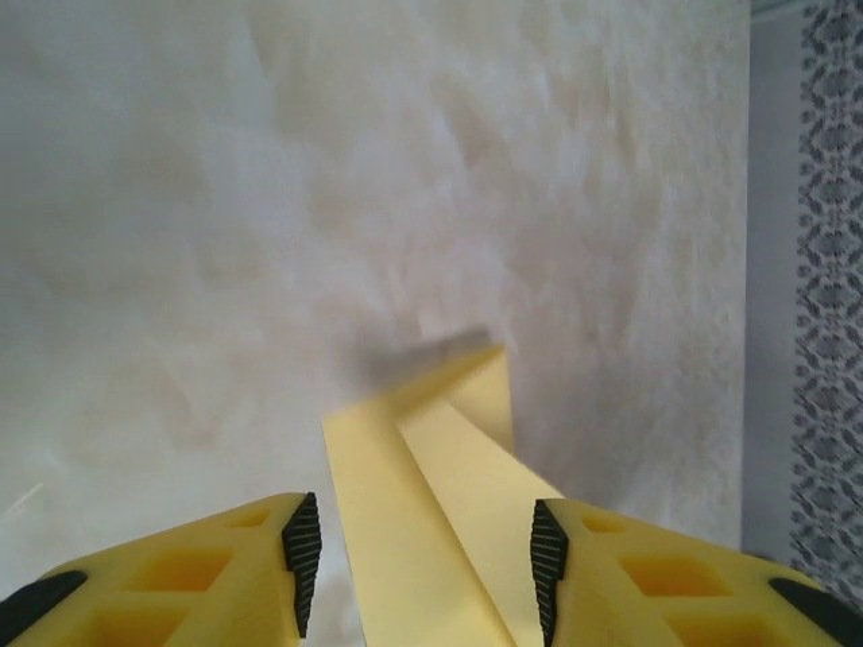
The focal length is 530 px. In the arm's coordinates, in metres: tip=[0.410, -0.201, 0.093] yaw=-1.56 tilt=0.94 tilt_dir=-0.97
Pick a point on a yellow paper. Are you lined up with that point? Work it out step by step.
Yellow paper: at (405, 499)
Spot straight below the gripper: (213, 453)
Error right in the image ≈ 0.076 m
Error up in the image ≈ -0.030 m
Image right, in the arm's axes = (cos(yaw), sin(yaw)) = (cos(-1.56), sin(-1.56)) = (0.011, -1.000)
Image up, in the arm's axes = (-sin(yaw), cos(yaw)) = (1.000, 0.011)
Move = error right · image right + error up · image up = 0.076 · (0.011, -1.000) + (-0.030) · (1.000, 0.011) = (-0.029, -0.076) m
New position = tip + move = (0.410, -0.201) + (-0.029, -0.076) = (0.381, -0.277) m
Distance to move = √((-0.029)² + (-0.076)²) = 0.081 m
Lined up (within 0.02 m)? 0.081 ≥ 0.02, so no
